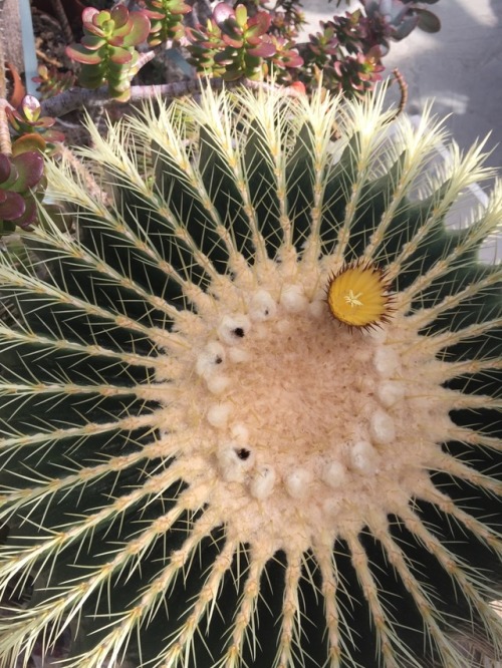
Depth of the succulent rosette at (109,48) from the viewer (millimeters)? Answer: About 813 millimetres
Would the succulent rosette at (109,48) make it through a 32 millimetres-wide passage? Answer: No
